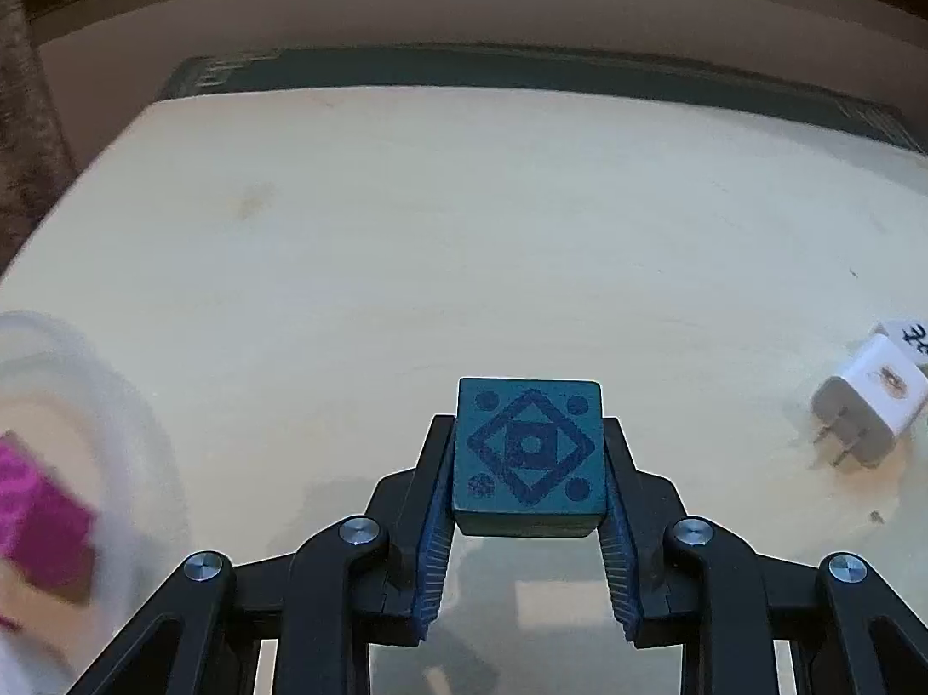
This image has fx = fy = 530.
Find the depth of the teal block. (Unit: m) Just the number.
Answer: 0.10
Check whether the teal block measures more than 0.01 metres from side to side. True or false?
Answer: True
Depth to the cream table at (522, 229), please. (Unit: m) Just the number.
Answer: 0.26
